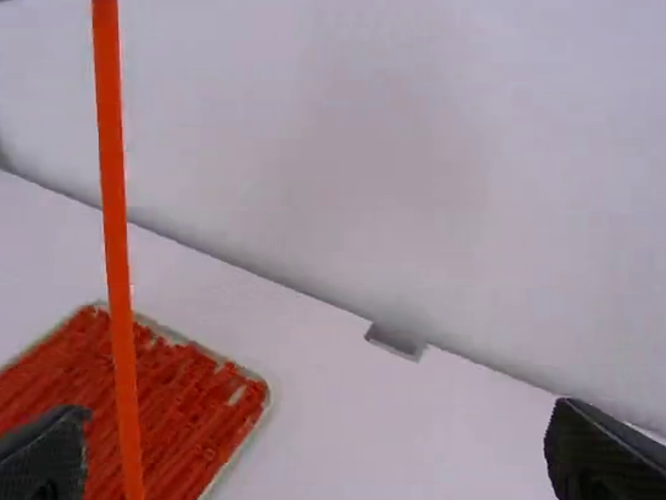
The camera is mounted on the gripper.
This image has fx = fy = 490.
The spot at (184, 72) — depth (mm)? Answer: 527 millimetres
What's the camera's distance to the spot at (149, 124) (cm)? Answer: 59.7 centimetres
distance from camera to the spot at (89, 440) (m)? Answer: 0.417 metres
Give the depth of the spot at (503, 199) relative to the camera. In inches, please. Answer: 17.1 inches
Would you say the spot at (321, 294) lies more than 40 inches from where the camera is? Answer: no
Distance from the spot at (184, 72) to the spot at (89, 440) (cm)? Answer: 38.3 centimetres
